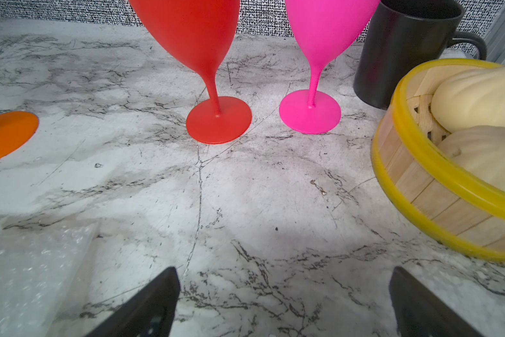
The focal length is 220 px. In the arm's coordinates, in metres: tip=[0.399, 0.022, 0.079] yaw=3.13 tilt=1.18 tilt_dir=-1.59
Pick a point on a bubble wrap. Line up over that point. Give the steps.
Bubble wrap: pixel (31, 261)
Spot straight below the gripper: (284, 309)
Gap right in the picture: about -0.189 m
Gap up in the picture: about 0.027 m
Picture right, in the arm's axes = (cos(yaw), sin(yaw)) = (cos(3.13), sin(3.13)) = (-1.000, 0.012)
Picture up, in the arm's axes = (-sin(yaw), cos(yaw)) = (-0.012, -1.000)
Move = gap right * picture right + gap up * picture up = -0.189 * (-1.000, 0.012) + 0.027 * (-0.012, -1.000) = (0.189, -0.029) m
New position = tip + move = (0.399, 0.022) + (0.189, -0.029) = (0.588, -0.007) m
Distance to move = sqrt(0.189^2 + (-0.029)^2) = 0.191 m
Lined up before moving (within 0.02 m)? 0.191 >= 0.02, so no
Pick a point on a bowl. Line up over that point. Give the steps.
Bowl: pixel (481, 221)
Spot straight below the gripper: (284, 309)
Gap right in the picture: about 0.128 m
Gap up in the picture: about 0.040 m
Picture right, in the arm's axes = (cos(yaw), sin(yaw)) = (cos(3.13), sin(3.13)) = (-1.000, 0.012)
Picture up, in the arm's axes = (-sin(yaw), cos(yaw)) = (-0.012, -1.000)
Move = gap right * picture right + gap up * picture up = 0.128 * (-1.000, 0.012) + 0.040 * (-0.012, -1.000) = (-0.128, -0.038) m
New position = tip + move = (0.399, 0.022) + (-0.128, -0.038) = (0.271, -0.016) m
Distance to move = sqrt((-0.128)^2 + (-0.038)^2) = 0.134 m
Lined up before moving (within 0.02 m)? 0.134 >= 0.02, so no
